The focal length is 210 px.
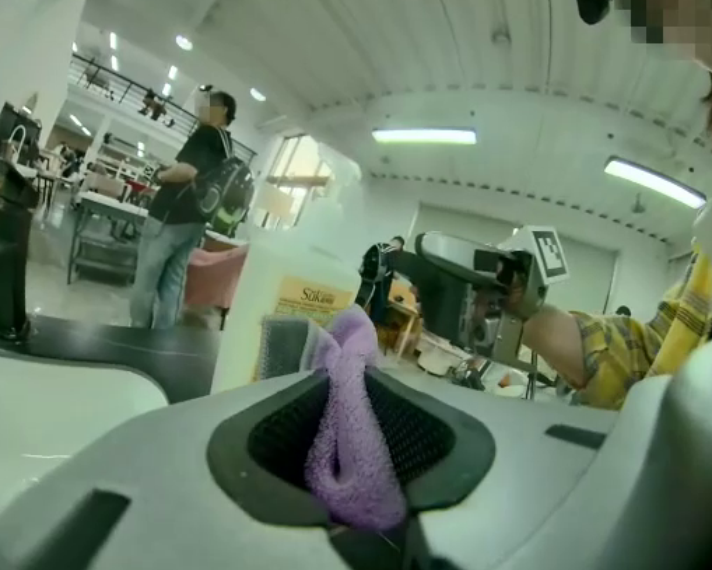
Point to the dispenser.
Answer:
[263,283]

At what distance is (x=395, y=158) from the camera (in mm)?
3382

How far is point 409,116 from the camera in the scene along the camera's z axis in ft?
7.119

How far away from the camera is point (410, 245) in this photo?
4.074 meters

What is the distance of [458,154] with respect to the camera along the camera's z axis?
102.40 inches

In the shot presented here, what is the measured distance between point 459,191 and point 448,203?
31.0 centimetres

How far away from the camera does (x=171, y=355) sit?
0.902ft

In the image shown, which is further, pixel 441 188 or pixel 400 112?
pixel 441 188

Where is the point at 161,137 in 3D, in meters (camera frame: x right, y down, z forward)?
(-5.928, -4.399, 4.051)

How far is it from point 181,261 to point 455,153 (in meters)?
3.466

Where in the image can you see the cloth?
[349, 426]

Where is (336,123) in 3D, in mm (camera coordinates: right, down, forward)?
(-280, -2534, 2786)

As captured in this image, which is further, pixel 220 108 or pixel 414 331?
pixel 414 331

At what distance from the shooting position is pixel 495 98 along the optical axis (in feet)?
4.608

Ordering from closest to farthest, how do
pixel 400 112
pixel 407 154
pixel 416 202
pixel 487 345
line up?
1. pixel 487 345
2. pixel 400 112
3. pixel 407 154
4. pixel 416 202

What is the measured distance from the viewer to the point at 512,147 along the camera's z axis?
6.445ft

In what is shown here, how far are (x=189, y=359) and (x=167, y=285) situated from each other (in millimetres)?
1208

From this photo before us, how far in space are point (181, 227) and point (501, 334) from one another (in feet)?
4.829

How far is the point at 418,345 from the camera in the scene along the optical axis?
142.55 inches
